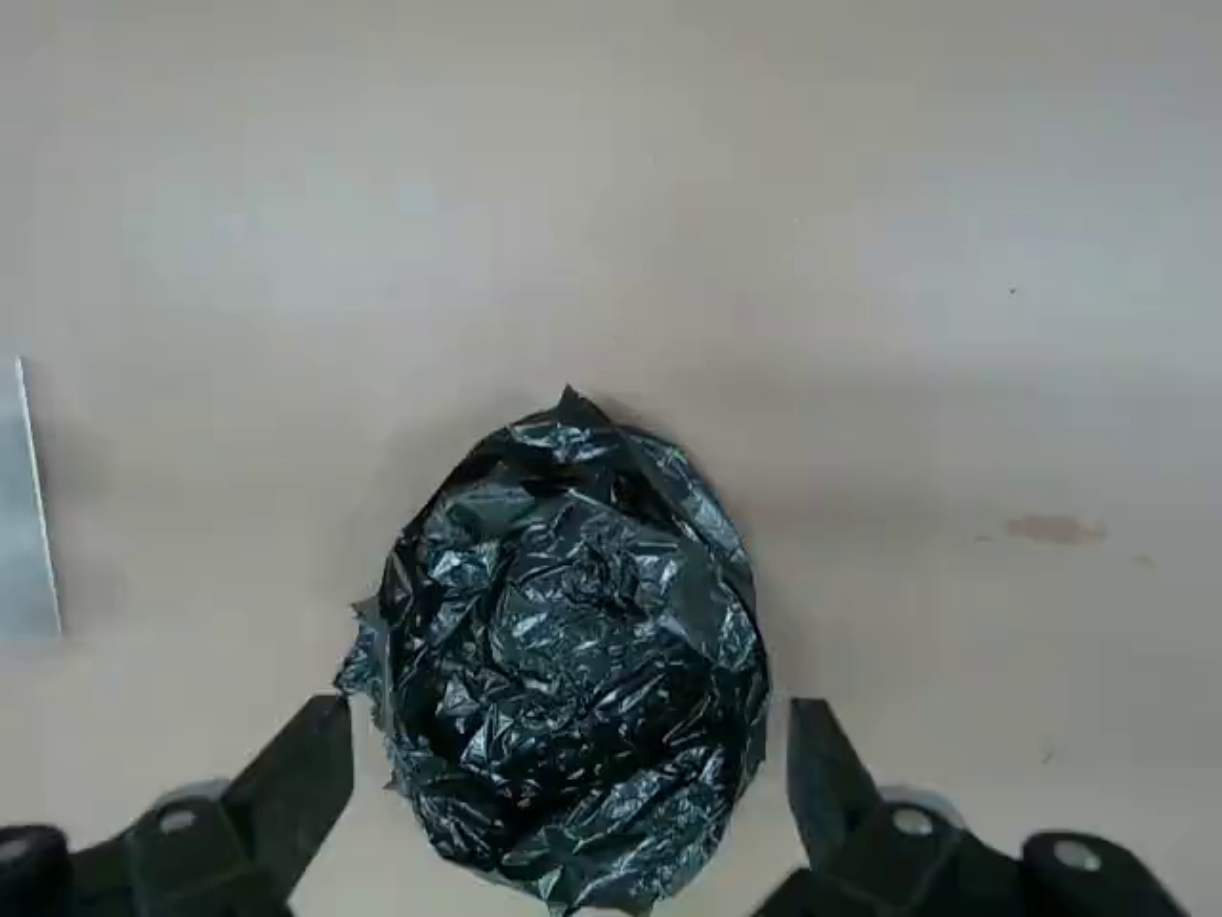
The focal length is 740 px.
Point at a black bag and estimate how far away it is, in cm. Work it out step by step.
Position in the image: (558, 660)
Opposite edges: (462, 862), (684, 457)
Size in the image = sqrt((684 - 462)^2 + (862 - 457)^2) = 462 px
Actual size ≈ 35.9 cm
Depth = focal length * actual size / size in the image = 740 * 35.9 / 462 = 57.5 cm
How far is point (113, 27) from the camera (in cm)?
51.3
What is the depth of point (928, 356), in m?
0.564
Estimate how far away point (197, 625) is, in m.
0.605
